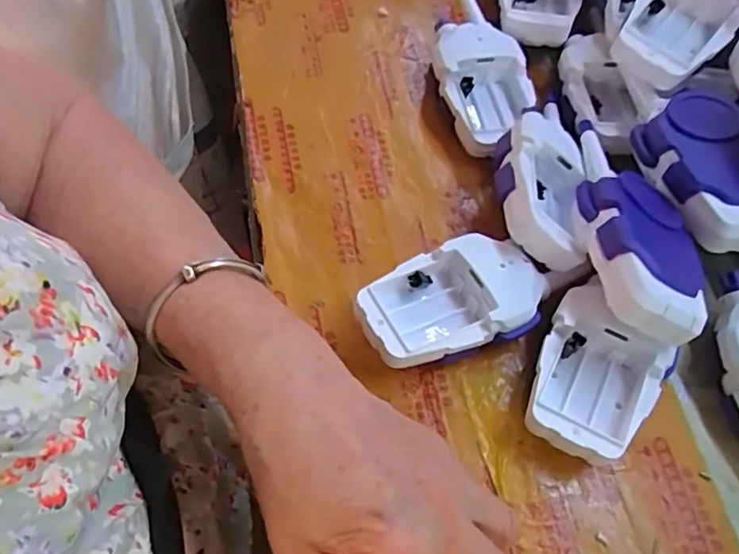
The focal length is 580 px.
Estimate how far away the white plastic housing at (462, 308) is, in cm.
33.6
